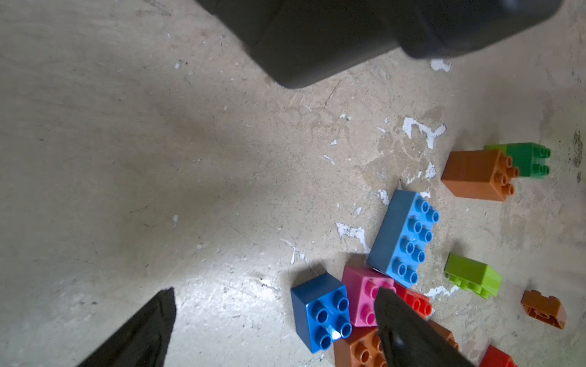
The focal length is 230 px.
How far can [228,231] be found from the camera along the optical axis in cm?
13.7

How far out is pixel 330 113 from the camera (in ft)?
0.550

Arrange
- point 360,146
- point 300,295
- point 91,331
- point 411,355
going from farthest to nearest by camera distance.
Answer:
1. point 360,146
2. point 300,295
3. point 91,331
4. point 411,355

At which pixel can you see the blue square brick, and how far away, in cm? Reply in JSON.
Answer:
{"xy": [320, 309], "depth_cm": 14.5}

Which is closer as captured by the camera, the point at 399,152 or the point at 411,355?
the point at 411,355

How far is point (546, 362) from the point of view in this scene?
39.0 centimetres

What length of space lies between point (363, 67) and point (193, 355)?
0.212 meters

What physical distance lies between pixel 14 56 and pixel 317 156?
0.515 feet

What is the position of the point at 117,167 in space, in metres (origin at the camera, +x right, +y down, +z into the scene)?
(-0.086, -0.007, 0.108)

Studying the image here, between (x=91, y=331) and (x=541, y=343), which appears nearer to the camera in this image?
(x=91, y=331)

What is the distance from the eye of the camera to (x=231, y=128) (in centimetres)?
13.4

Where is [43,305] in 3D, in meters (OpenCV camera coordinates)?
(-0.111, 0.050, 0.099)

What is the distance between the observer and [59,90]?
0.095 m

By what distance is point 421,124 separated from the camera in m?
0.217

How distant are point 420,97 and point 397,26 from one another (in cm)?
18.0

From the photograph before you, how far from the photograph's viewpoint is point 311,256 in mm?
167

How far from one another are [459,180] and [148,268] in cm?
25.2

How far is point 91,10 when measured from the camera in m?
0.099
